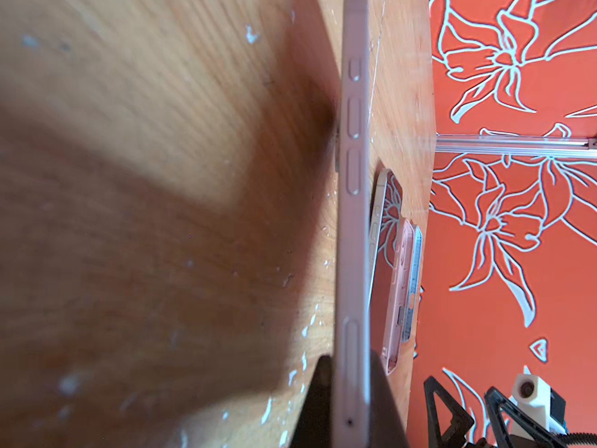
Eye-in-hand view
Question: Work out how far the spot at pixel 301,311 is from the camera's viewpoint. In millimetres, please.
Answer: Roughly 140 mm

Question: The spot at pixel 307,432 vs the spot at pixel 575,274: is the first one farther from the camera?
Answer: No

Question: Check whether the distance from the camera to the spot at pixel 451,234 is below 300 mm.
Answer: No

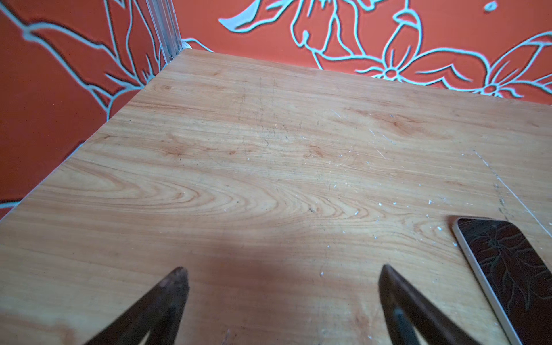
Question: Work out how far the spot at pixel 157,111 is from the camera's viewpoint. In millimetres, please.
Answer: Roughly 287 mm

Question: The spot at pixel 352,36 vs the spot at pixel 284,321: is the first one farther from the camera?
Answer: Yes

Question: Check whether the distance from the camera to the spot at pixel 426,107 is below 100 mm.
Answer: No

